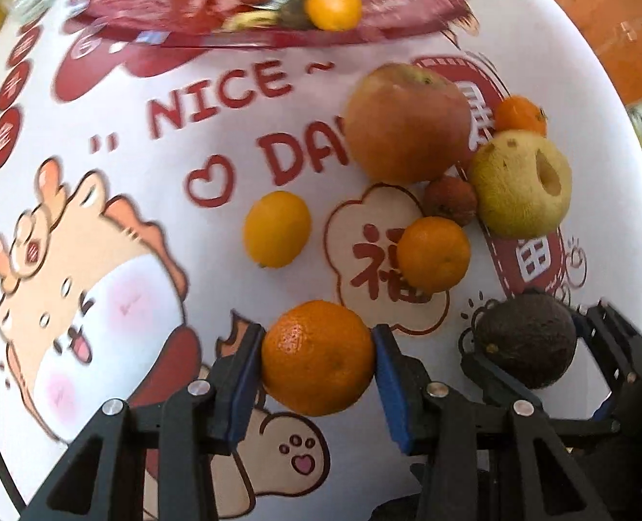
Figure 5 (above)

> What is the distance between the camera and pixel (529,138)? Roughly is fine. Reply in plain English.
It's 13 cm away.
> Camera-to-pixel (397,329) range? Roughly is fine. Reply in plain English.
16 cm, roughly.
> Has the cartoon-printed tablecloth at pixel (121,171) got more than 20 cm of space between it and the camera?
No.
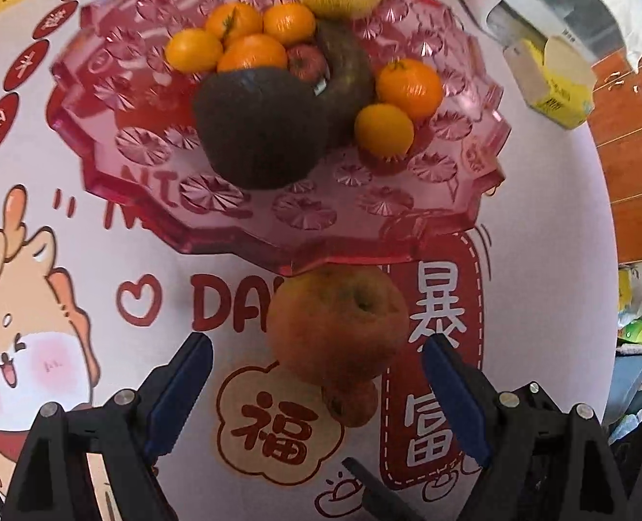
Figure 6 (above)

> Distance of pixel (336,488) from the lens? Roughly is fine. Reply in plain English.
Approximately 17 cm.
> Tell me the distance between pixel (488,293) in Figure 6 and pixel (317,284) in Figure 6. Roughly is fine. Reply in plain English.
My estimate is 17 cm.
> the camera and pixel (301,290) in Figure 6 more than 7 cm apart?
Yes.
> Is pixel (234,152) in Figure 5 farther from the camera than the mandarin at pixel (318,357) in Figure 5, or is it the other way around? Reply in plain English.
Pixel (234,152) in Figure 5 is more distant.
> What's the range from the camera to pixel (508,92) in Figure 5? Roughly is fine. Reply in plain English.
Its depth is about 20 cm.
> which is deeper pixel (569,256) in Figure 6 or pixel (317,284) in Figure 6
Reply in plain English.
That's pixel (569,256) in Figure 6.
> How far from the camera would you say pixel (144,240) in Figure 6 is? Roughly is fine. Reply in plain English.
15 cm or so.
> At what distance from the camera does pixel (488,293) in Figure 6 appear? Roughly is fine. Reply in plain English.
About 22 cm.
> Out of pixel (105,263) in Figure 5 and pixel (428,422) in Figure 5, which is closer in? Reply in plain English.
Pixel (428,422) in Figure 5 sits closer.
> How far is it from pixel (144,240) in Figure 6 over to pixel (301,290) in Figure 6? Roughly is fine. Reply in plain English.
About 10 cm.
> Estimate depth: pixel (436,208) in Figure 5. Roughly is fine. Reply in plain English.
Looks like 15 cm.
